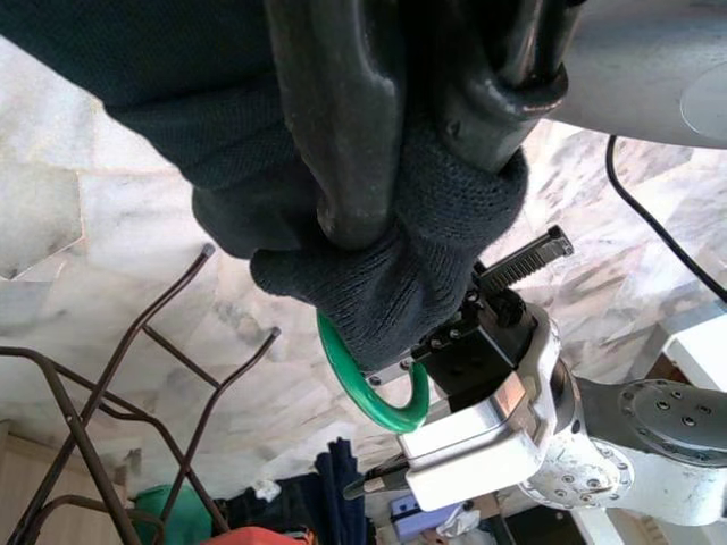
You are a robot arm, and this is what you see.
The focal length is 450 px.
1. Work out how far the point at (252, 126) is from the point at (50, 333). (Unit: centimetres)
123.3 cm
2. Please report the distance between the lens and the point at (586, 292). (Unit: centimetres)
168.2 cm
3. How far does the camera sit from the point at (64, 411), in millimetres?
907 mm
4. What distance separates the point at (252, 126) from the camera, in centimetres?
10.2 cm
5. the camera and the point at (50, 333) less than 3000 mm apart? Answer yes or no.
yes
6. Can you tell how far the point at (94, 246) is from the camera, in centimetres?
95.6 cm
